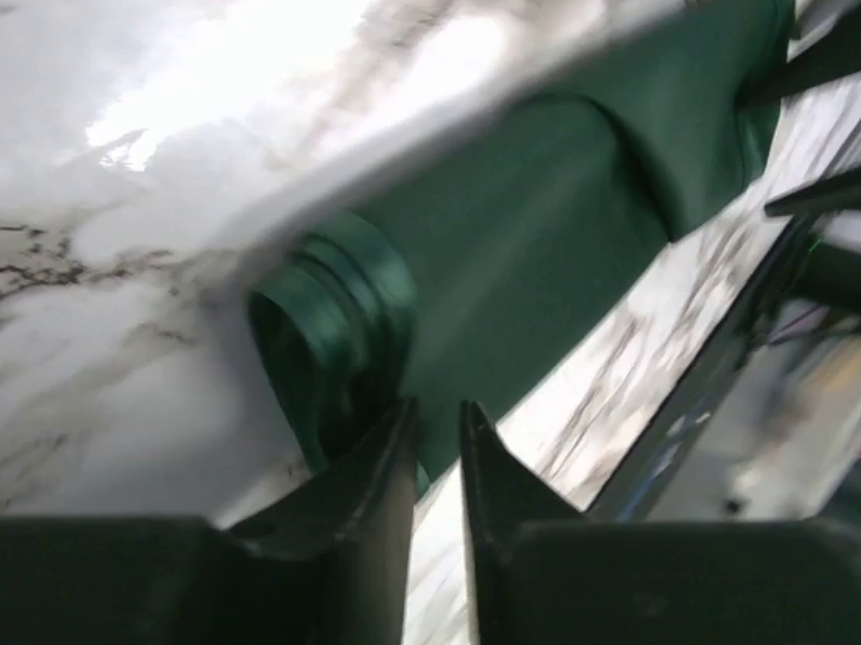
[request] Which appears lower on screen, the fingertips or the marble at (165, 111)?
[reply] The fingertips
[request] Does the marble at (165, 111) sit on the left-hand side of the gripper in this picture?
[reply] Yes
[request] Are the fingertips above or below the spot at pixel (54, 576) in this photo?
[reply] Above
